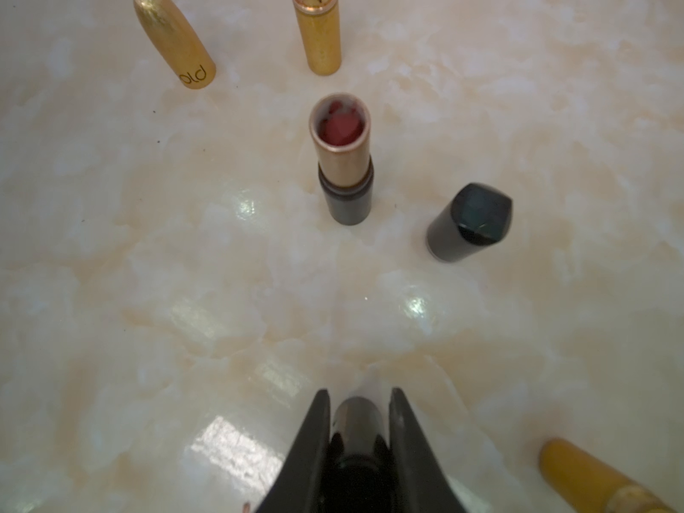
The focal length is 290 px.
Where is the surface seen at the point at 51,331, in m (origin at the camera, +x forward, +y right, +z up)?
(0.135, -0.127, -0.031)

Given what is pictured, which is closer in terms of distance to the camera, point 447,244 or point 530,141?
point 447,244

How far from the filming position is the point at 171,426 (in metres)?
0.125

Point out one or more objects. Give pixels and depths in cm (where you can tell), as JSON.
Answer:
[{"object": "black lipstick cap", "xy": [357, 422]}, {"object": "uncapped dark lipstick", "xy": [343, 155], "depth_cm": 7.7}]

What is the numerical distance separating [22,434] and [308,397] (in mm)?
118

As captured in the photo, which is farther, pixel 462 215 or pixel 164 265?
pixel 164 265

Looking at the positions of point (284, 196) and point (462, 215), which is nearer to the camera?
point (462, 215)

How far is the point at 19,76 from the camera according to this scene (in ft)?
0.521

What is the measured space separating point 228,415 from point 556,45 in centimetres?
23.1

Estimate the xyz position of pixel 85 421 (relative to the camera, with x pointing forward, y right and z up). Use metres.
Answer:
(0.128, -0.106, -0.064)

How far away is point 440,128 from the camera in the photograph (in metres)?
0.138

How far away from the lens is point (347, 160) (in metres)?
0.080

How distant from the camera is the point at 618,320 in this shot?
118 millimetres

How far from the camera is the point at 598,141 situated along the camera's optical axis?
0.132 metres

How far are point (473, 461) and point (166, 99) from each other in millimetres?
211

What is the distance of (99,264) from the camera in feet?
0.454

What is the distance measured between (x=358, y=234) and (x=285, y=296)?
42 mm

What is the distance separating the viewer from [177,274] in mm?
135
